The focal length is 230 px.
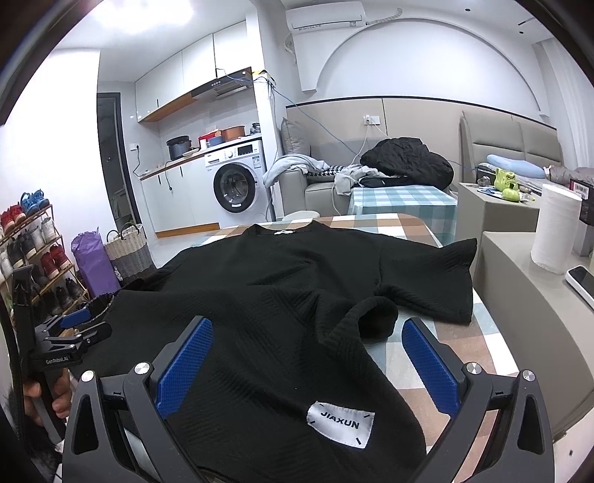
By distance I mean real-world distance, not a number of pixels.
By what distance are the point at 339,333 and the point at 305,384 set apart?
69mm

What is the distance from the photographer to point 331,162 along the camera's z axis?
2447 millimetres

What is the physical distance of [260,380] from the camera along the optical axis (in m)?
0.201

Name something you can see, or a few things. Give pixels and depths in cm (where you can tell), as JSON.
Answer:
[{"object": "checked table", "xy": [415, 222], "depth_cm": 59.4}, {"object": "phone", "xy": [580, 282]}, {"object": "paper roll", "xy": [555, 226]}, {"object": "shoe rack", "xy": [29, 260]}]

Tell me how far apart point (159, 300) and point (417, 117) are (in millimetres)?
3021

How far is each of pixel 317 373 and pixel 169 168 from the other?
113.86 inches

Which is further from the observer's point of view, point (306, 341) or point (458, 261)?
point (458, 261)

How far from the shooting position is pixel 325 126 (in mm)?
2345

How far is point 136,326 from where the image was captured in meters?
0.256

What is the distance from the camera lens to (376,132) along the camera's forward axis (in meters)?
2.316

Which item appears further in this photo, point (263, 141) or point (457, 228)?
point (263, 141)

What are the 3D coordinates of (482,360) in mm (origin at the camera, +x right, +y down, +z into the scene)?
(203, 119, 186)

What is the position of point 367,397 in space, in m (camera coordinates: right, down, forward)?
(0.053, 0.122, 0.167)

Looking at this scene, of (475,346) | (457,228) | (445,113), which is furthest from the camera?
(445,113)

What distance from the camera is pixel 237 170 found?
2005mm

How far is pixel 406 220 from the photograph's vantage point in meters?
0.612

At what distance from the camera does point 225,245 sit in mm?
593

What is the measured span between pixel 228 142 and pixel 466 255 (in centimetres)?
225.9
